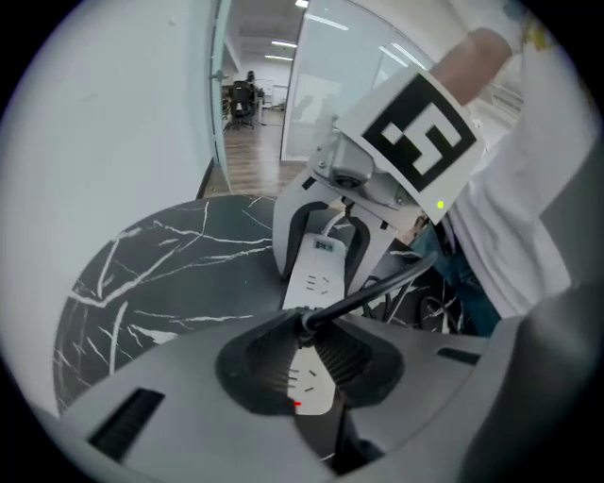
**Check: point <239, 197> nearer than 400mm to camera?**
yep

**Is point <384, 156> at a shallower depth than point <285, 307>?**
yep

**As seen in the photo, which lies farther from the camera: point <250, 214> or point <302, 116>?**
point <302, 116>

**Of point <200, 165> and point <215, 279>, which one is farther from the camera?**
point <200, 165>

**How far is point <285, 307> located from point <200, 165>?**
1665mm

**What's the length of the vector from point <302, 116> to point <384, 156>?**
1980mm

